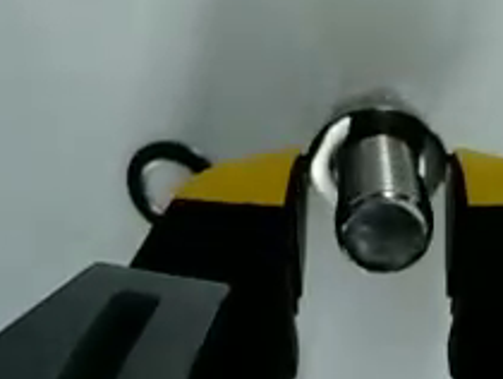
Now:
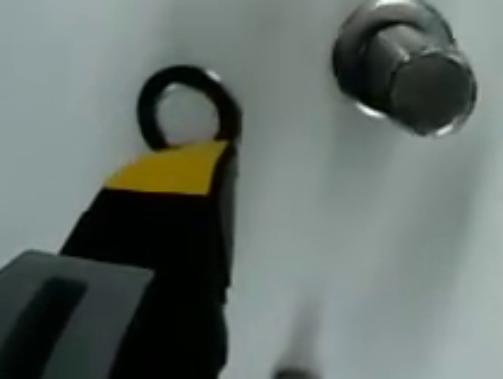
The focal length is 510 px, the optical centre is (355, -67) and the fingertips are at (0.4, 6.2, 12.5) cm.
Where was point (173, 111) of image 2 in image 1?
[157, 180]
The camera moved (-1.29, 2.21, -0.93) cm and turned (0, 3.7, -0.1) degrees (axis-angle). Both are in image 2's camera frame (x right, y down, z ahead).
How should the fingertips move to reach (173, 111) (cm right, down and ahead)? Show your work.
Match in image 1: (157, 180)
Lens distortion: too large to triangulate
Depth ≈ 15.1 cm
Right of the camera ≈ -5.9 cm
Down from the camera ≈ 5.8 cm
From the fingertips = (right, down, depth) − fingertips = (-5.9, 5.8, 15.1) − (0.4, 6.2, 12.5) = (-6.3, -0.4, 2.6) cm
Between the fingers? no
